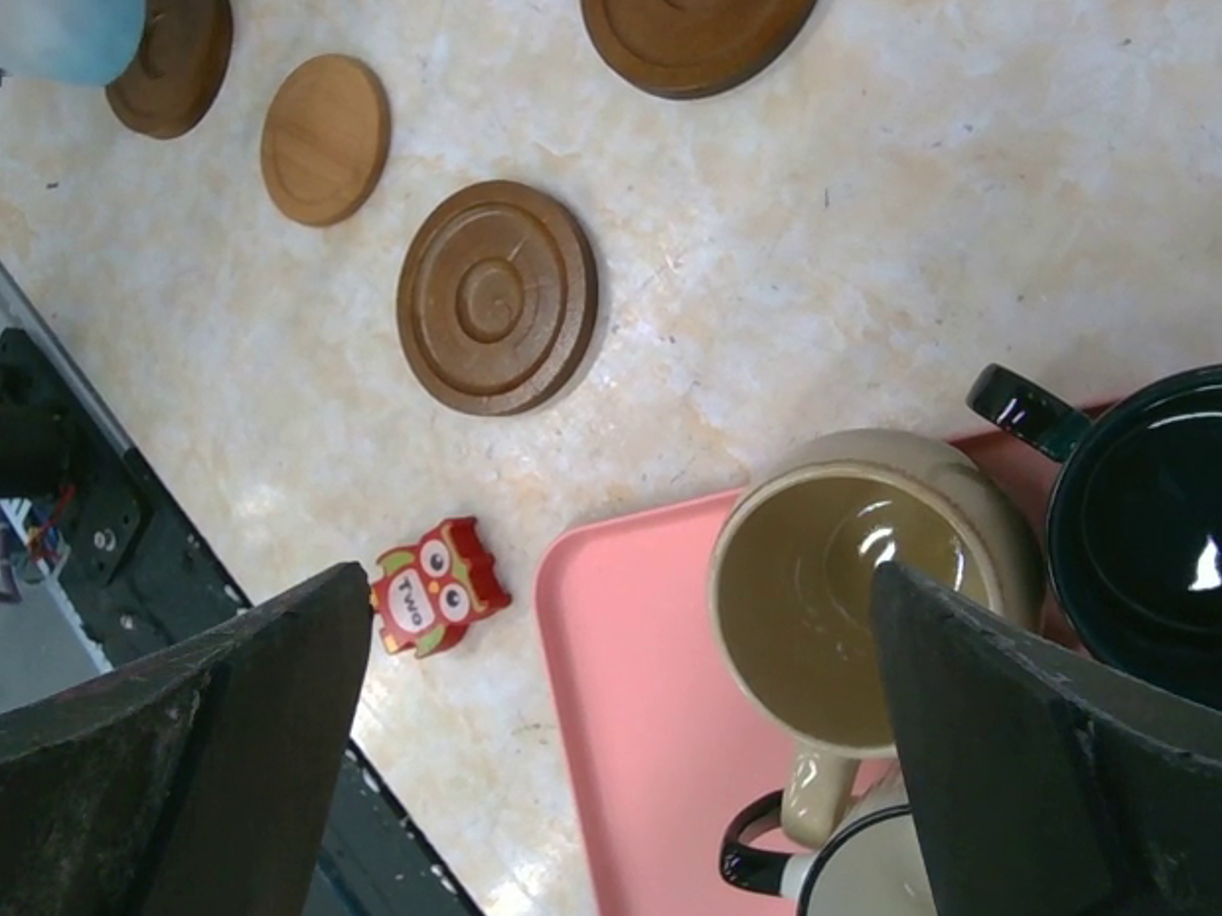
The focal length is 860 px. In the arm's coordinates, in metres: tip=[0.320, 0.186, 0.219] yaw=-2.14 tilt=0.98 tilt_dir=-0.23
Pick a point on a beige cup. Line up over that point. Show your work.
Beige cup: at (877, 496)
Spot straight below the gripper: (817, 540)
Error right in the picture ≈ 0.021 m
Error up in the picture ≈ 0.014 m
Picture right, in the arm's axes = (cos(yaw), sin(yaw)) = (cos(-2.14), sin(-2.14)) = (-0.539, -0.842)
Picture up, in the arm's axes = (-sin(yaw), cos(yaw)) = (0.842, -0.539)
Move = error right × picture right + error up × picture up = 0.021 × (-0.539, -0.842) + 0.014 × (0.842, -0.539) = (0.000, -0.025) m
Target = tip + move = (0.320, 0.186) + (0.000, -0.025) = (0.320, 0.161) m
Distance to move = √(0.000² + (-0.025)²) = 0.025 m
Lined up to begin with (within 0.02 m)? 0.025 ≥ 0.02, so no
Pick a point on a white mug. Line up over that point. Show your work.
White mug: at (859, 885)
Spot straight below the gripper: (817, 540)
Error right in the picture ≈ 0.019 m
Error up in the picture ≈ -0.095 m
Picture right, in the arm's axes = (cos(yaw), sin(yaw)) = (cos(-2.14), sin(-2.14)) = (-0.539, -0.842)
Picture up, in the arm's axes = (-sin(yaw), cos(yaw)) = (0.842, -0.539)
Move = error right × picture right + error up × picture up = 0.019 × (-0.539, -0.842) + (-0.095) × (0.842, -0.539) = (-0.090, 0.035) m
Target = tip + move = (0.320, 0.186) + (-0.090, 0.035) = (0.230, 0.221) m
Distance to move = √((-0.090)² + 0.035²) = 0.097 m
Lined up to begin with (within 0.02 m)? 0.097 ≥ 0.02, so no
